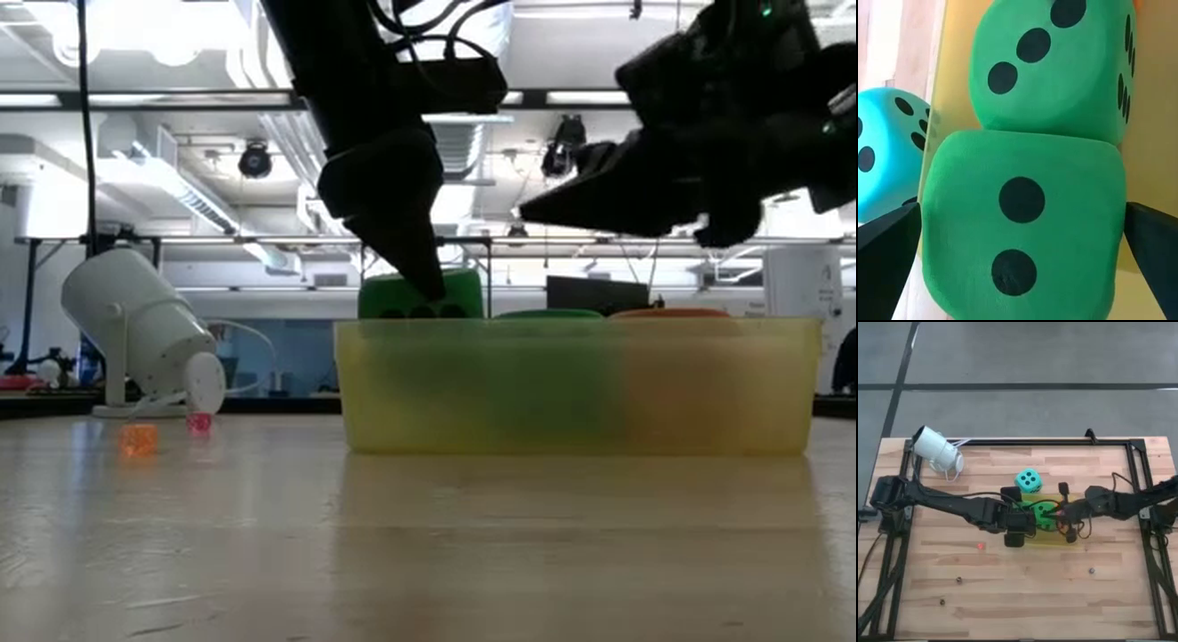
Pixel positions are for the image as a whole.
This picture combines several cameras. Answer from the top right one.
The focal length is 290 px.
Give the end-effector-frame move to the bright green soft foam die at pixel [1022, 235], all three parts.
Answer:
0.1 centimeters to the left; 0.4 centimeters down; 0.9 centimeters back
